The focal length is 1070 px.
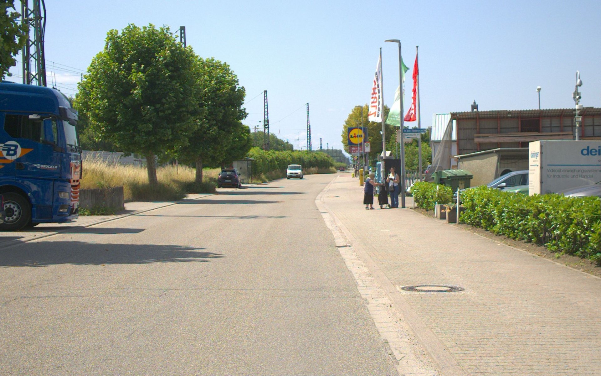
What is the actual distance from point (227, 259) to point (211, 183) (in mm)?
55082

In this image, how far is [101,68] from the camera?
54.7 m

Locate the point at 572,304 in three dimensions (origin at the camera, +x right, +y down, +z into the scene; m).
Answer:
(3.04, 1.32, 11.86)

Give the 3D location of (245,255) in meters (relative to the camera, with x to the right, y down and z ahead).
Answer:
(-0.95, 1.28, 19.35)

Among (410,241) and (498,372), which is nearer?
(498,372)

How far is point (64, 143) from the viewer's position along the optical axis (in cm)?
2729

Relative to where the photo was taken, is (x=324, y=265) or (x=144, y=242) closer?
(x=324, y=265)

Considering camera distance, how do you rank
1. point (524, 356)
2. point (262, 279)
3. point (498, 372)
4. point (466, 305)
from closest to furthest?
point (498, 372) → point (524, 356) → point (466, 305) → point (262, 279)

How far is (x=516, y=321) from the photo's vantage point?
1055cm

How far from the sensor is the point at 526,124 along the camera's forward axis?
73.2 m

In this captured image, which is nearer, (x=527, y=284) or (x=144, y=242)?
(x=527, y=284)

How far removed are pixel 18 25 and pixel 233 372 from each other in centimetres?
1501

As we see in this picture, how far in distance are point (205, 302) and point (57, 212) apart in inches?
627

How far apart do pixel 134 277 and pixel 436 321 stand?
6129 mm

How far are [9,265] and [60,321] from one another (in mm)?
6747

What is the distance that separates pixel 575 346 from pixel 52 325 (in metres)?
5.06

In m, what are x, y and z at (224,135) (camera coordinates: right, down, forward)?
(-5.05, -3.30, 73.63)

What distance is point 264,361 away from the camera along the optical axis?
8.71m

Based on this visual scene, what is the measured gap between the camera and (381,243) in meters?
21.8

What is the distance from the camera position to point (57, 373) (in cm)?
810

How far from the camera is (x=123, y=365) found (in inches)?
331

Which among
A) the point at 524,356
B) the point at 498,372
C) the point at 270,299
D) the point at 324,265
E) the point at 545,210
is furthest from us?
the point at 545,210

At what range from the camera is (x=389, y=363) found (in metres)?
8.70
